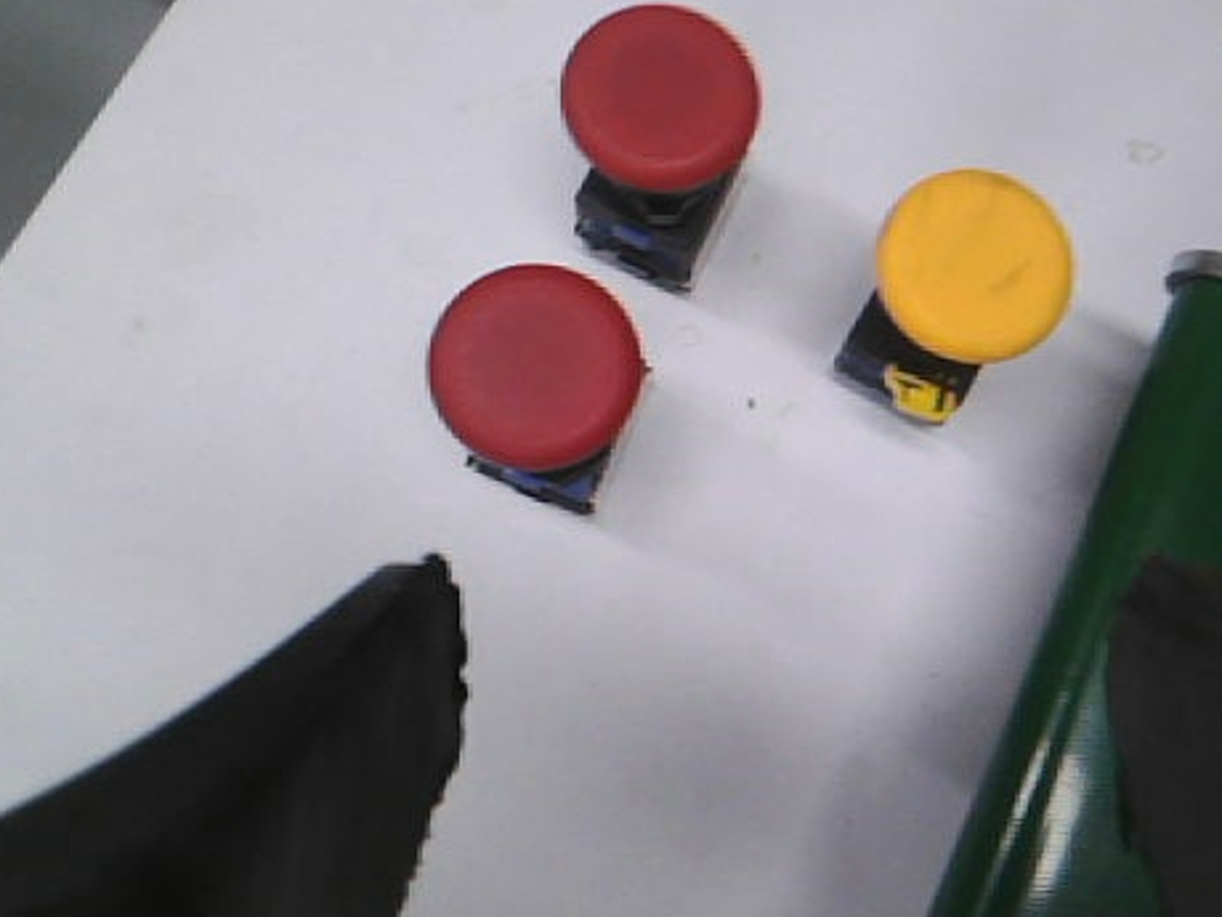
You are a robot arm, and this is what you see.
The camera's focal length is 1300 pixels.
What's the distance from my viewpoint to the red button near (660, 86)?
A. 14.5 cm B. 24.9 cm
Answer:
B
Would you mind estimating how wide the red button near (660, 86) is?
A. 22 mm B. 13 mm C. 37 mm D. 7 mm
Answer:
C
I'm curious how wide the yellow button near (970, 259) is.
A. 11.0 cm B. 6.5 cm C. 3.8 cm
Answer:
C
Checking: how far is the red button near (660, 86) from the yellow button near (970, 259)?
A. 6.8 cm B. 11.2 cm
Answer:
A
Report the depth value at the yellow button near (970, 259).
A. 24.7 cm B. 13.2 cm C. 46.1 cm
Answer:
A
